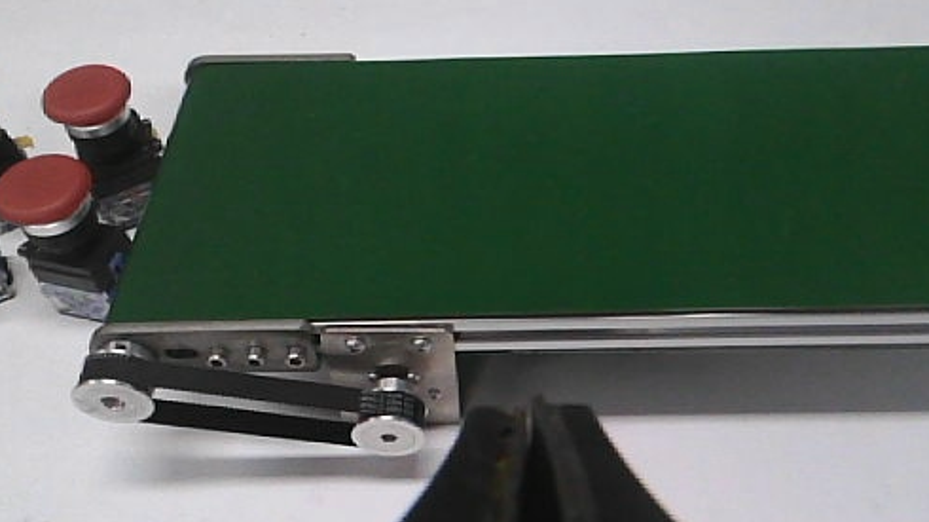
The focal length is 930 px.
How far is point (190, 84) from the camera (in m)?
0.430
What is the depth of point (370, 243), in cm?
36.7
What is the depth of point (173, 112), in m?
0.518
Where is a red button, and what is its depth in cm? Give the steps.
Position in the image: (86, 95)
Edges: (44, 95), (129, 95)
Span in the image = 129 - 44 = 85 px
Physical span ≈ 3.6 cm
Distance = focal length · physical span / span in the image = 930 · 3.6 / 85 = 39.4 cm
